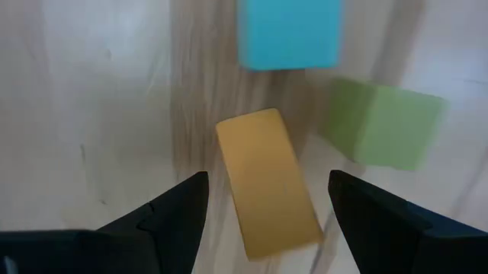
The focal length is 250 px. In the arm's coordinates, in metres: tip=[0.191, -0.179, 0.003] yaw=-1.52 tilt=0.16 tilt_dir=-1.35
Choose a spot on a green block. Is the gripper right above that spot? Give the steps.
Green block: at (381, 125)
Where the gripper would land: (269, 182)
Offset right in the image ≈ 0.038 m
Offset up in the image ≈ 0.029 m
Image right, in the arm's axes = (cos(yaw), sin(yaw)) = (cos(-1.52), sin(-1.52)) = (0.051, -0.999)
Image up, in the arm's axes = (-sin(yaw), cos(yaw)) = (0.999, 0.051)
Move = offset right × image right + offset up × image up = 0.038 × (0.051, -0.999) + 0.029 × (0.999, 0.051) = (0.031, -0.036) m
New position = tip + move = (0.191, -0.179) + (0.031, -0.036) = (0.222, -0.215) m
Distance to move = √(0.031² + (-0.036)²) = 0.048 m
Lined up (within 0.02 m)? 0.048 ≥ 0.02, so no
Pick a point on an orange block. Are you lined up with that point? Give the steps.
Orange block: at (267, 183)
Where the gripper would land: (269, 182)
Offset right in the image ≈ -0.005 m
Offset up in the image ≈ 0.008 m
Image right, in the arm's axes = (cos(yaw), sin(yaw)) = (cos(-1.52), sin(-1.52)) = (0.051, -0.999)
Image up, in the arm's axes = (-sin(yaw), cos(yaw)) = (0.999, 0.051)
Move = offset right × image right + offset up × image up = -0.005 × (0.051, -0.999) + 0.008 × (0.999, 0.051) = (0.008, 0.005) m
New position = tip + move = (0.191, -0.179) + (0.008, 0.005) = (0.199, -0.174) m
Distance to move = √(0.008² + 0.005²) = 0.009 m
Lined up (within 0.02 m)? 0.009 < 0.02, so yes
